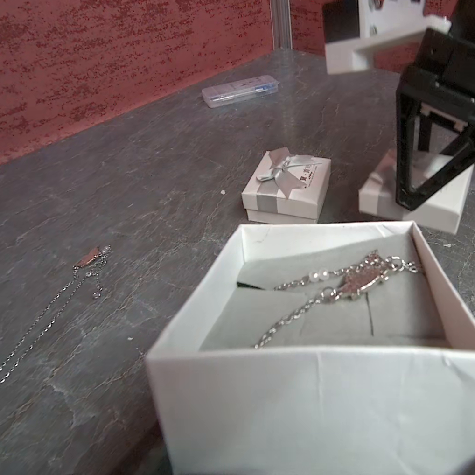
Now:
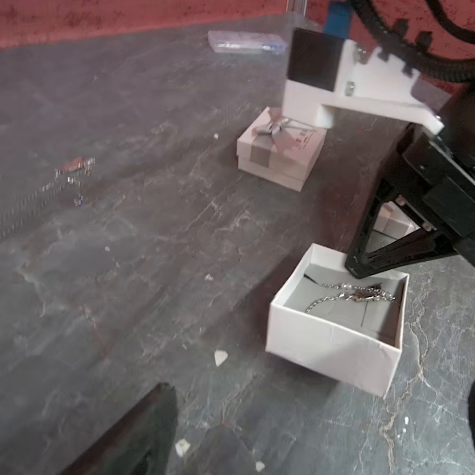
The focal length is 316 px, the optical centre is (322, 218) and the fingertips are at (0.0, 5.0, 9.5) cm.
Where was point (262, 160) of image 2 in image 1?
[270, 207]
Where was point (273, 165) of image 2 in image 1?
[282, 210]
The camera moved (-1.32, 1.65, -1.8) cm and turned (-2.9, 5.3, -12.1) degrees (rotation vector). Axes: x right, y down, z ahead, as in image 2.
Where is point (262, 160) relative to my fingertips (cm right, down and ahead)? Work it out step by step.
In image 1: (270, 207)
Lens distortion: small
With the camera's turn undone = (270, 207) rotated by (2.9, -5.3, 12.1) degrees = (245, 177)
Parallax in x = 245 − 262 = -17 px
Pixels from centre = 245 − 322 = -77 px
Depth = (focal length × move right − pixels from centre × move ahead) / parallax = (316 × (-1.32) − (-77) × (-1.8)) / (-17) = (-417.12 − 138.6) / (-17) = -555.72 / (-17) = 32.7 cm
Right of the camera ≈ -6.2 cm
Down from the camera ≈ -5.7 cm
From the fingertips = (right, down, depth) − fingertips = (-6.2, -5.7, 32.7) − (0.0, 5.0, 9.5) = (-6.2, -10.7, 23.2) cm
If I closed now, would that point be between the fingertips? no
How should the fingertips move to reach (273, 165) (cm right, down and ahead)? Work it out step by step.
In image 1: (282, 210)
Lens distortion: small
With the camera's turn undone = (282, 210) rotated by (2.9, -5.3, 12.1) degrees = (256, 182)
Parallax in x = 256 − 273 = -17 px
Pixels from centre = 256 − 322 = -66 px
Depth = (focal length × move right − pixels from centre × move ahead) / parallax = (316 × (-1.32) − (-66) × (-1.8)) / (-17) = (-417.12 − 118.8) / (-17) = -535.92 / (-17) = 31.5 cm
Right of the camera ≈ -4.9 cm
Down from the camera ≈ -4.9 cm
From the fingertips = (right, down, depth) − fingertips = (-4.9, -4.9, 31.5) − (0.0, 5.0, 9.5) = (-4.9, -9.9, 22.0) cm
If I closed now, would that point be between the fingertips? no
